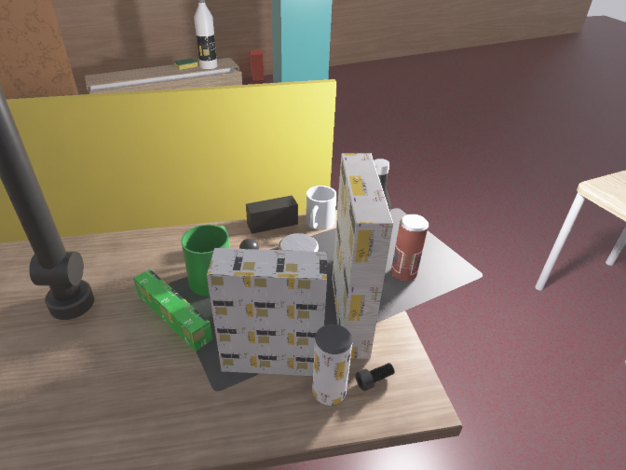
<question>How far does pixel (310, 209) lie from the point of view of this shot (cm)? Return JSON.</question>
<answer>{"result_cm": 104}</answer>
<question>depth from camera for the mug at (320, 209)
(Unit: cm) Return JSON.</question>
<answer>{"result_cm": 103}</answer>
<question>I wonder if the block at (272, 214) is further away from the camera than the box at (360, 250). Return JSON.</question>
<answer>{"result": true}</answer>
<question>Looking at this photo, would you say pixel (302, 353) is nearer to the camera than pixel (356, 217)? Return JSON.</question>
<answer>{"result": false}</answer>
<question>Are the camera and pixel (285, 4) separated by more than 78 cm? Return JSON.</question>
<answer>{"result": true}</answer>
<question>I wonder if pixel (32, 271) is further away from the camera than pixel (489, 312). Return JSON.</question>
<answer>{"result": false}</answer>
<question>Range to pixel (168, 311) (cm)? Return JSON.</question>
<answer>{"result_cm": 78}</answer>
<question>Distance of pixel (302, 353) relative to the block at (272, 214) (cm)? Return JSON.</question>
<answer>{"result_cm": 40}</answer>
